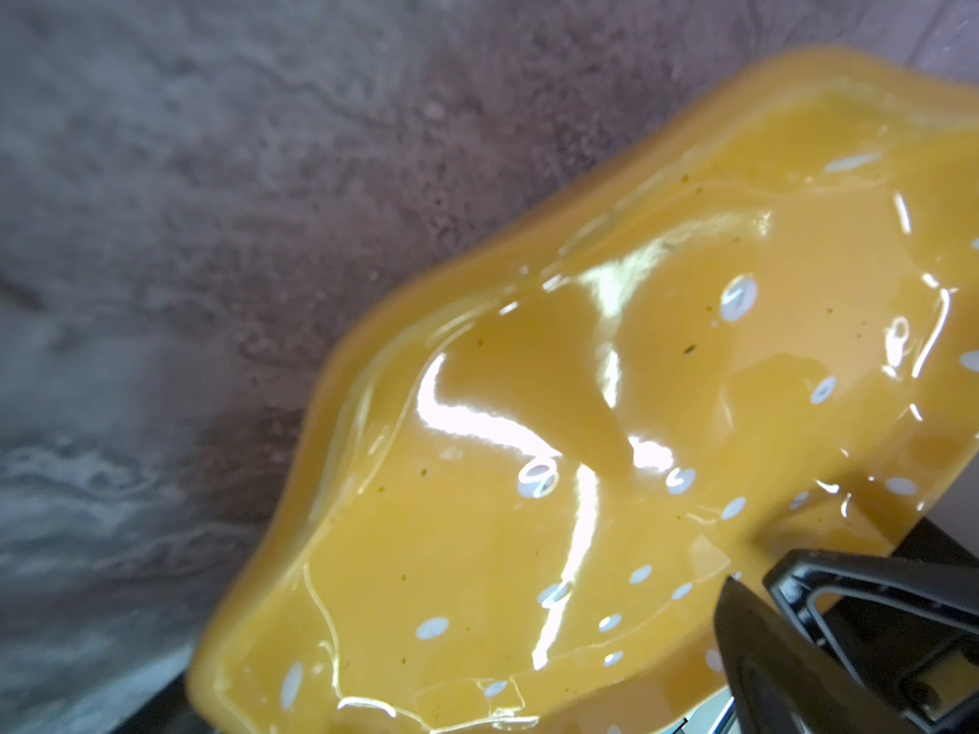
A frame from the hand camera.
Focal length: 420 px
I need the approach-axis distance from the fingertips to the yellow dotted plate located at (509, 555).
1.5 centimetres

